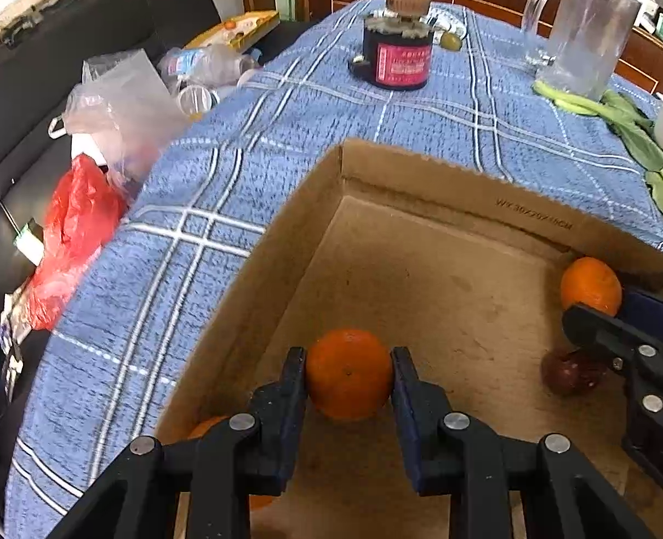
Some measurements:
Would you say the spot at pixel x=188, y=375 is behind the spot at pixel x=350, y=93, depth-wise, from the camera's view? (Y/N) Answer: N
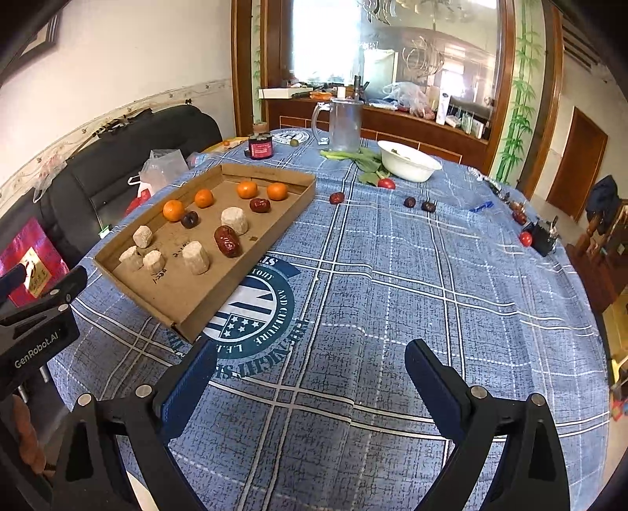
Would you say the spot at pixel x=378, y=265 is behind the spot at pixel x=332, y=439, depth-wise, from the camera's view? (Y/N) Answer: Y
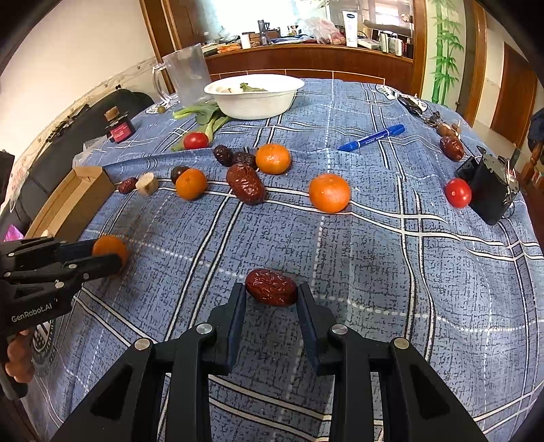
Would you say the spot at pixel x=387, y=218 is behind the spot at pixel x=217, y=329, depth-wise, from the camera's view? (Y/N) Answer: Y
